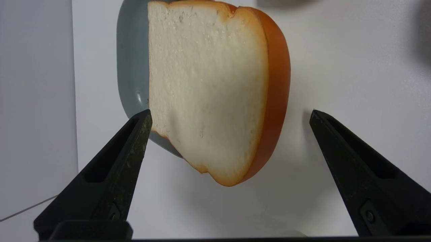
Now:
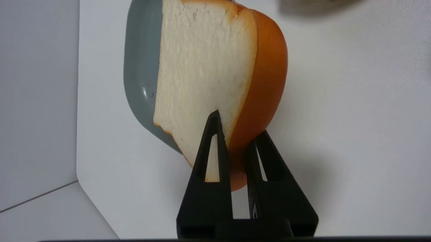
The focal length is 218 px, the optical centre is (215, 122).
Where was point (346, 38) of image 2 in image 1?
[324, 26]
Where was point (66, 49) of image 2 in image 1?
[62, 55]
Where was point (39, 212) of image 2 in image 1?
hidden
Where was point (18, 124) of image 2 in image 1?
[20, 131]
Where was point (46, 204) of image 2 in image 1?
hidden
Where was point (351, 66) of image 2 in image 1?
[330, 54]
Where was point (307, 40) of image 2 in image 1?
[287, 31]
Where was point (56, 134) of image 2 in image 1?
[57, 139]
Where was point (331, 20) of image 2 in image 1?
[308, 9]
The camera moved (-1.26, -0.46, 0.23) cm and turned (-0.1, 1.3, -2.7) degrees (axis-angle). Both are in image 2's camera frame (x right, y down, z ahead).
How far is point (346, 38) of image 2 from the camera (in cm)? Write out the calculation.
Same point in image 1: (324, 26)
Lens distortion: small
Corrected for the turn = (324, 26) rotated by (0.1, -1.3, 2.7) degrees = (322, 32)
Parallax in x = 322 − 346 = -24 px
Pixels from centre = 322 − 215 = 107 px
Depth = (focal length × move right − pixels from centre × move ahead) ÷ parallax = (218 × (-1.26) − 107 × 0.23) ÷ (-24) = (-274.68 − 24.61) ÷ (-24) = -299.29 ÷ (-24) = 12.5 cm
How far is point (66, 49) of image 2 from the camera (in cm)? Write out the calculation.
Same point in image 1: (62, 55)
Lens distortion: small
Corrected for the turn = (62, 55) rotated by (0.1, -1.3, 2.7) degrees = (58, 46)
Parallax in x = 58 − 66 = -8 px, too small to triangulate
Depth ≈ 31.6 cm
